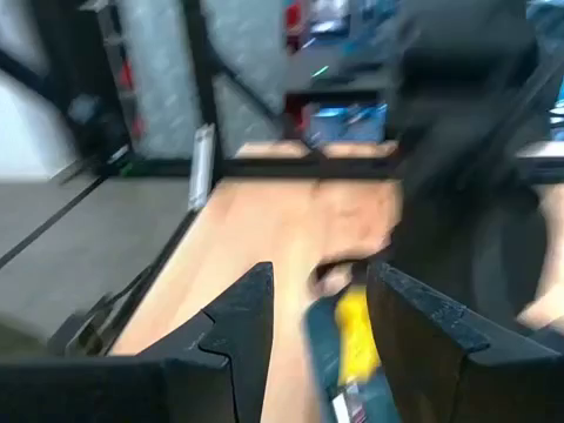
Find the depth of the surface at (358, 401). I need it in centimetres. About 33.0 cm from the camera.
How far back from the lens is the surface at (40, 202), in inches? It's about 99.6 in away.
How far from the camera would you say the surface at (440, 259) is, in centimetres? About 15.7 cm.
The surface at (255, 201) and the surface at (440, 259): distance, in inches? Looks like 20.8 in.
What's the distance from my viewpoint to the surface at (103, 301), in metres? I'd estimate 0.425 m.
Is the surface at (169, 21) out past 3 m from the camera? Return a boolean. False
